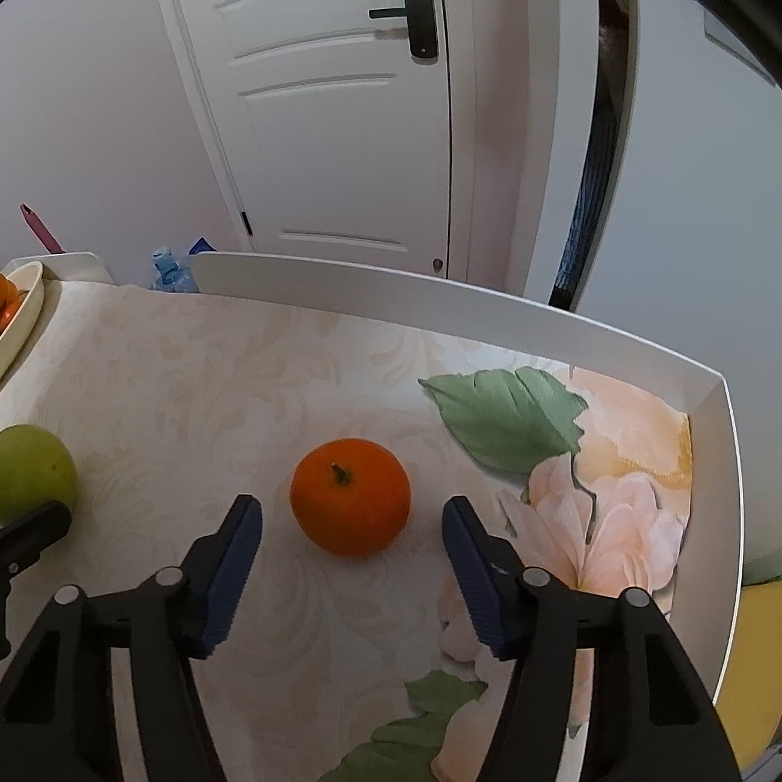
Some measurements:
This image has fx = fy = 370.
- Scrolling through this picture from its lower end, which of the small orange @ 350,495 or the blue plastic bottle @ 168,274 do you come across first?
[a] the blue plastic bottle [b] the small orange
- b
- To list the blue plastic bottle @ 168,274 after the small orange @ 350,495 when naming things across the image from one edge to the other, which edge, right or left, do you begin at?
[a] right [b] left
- a
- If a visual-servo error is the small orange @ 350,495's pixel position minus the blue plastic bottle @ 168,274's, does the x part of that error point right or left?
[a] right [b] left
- a
